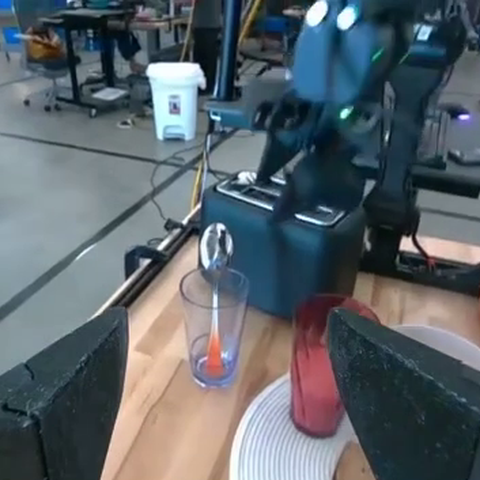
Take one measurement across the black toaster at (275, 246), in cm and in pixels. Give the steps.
Real size ≈ 25.3 cm
Opposite edges: (200, 220), (356, 275)
Apparent size = √((356 - 200)² + (275 - 220)²) = 165 px
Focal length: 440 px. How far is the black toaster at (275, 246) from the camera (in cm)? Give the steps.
Distance from the camera = focal length × real size / apparent size = 440 × 25.3 / 165 = 67.5 cm
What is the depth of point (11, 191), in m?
3.018
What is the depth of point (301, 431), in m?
0.523
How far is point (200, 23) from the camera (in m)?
4.210
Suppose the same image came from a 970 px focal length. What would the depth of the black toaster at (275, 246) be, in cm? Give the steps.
Distance from the camera = focal length × real size / apparent size = 970 × 25.3 / 165 = 148.7 cm
